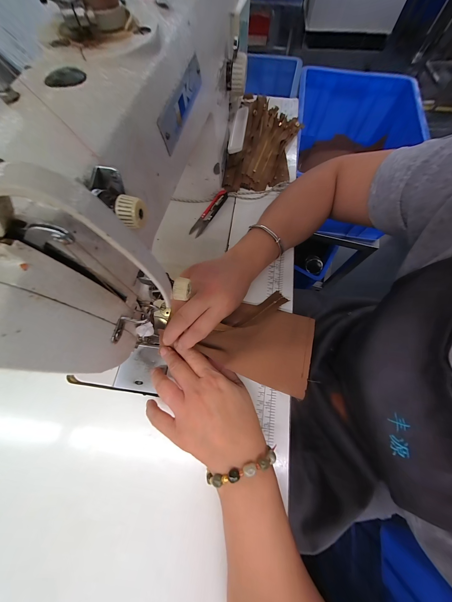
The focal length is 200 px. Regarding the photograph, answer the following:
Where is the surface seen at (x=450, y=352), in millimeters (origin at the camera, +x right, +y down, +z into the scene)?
(182, 42, 161)

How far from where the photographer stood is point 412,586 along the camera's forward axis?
14.46 inches

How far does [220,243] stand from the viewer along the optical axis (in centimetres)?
34.0

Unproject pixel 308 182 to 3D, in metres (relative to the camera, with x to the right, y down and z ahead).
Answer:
(0.121, -0.175, 0.293)

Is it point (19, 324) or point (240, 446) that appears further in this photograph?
point (240, 446)

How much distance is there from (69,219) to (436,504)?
0.33 m

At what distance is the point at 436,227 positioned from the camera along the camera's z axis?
213mm

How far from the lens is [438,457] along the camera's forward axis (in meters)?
0.17

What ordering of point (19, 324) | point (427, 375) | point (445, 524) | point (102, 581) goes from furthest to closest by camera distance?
1. point (102, 581)
2. point (427, 375)
3. point (445, 524)
4. point (19, 324)

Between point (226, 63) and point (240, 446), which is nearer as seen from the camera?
point (240, 446)

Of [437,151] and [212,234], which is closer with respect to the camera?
[437,151]

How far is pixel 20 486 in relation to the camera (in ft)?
0.98

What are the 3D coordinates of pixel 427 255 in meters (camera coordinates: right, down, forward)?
(0.236, -0.053, 0.233)

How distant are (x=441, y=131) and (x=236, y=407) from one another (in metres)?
2.34

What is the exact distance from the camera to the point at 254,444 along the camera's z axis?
7.69 inches

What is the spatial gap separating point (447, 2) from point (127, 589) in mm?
3044

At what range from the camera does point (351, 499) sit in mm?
302

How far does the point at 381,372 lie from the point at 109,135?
32.8 cm

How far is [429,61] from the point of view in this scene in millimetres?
1525

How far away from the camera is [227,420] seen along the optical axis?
199 mm

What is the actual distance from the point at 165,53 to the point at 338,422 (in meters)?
0.51

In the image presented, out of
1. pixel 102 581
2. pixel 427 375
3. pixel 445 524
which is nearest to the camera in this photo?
pixel 445 524

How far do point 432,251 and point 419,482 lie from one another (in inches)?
9.13
